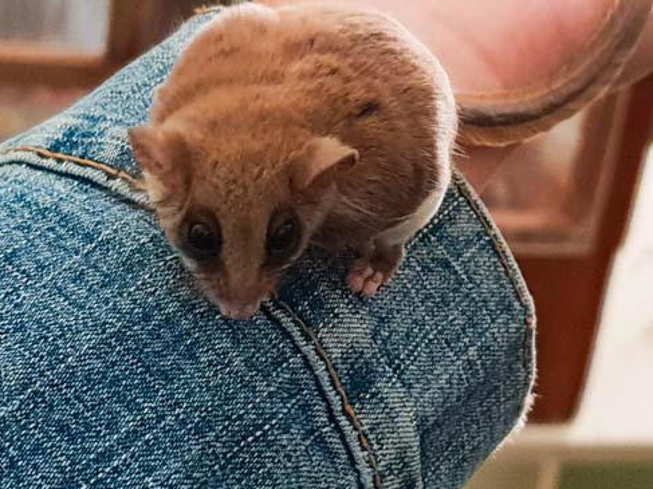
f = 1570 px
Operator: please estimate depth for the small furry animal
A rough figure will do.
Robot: Roughly 44cm.
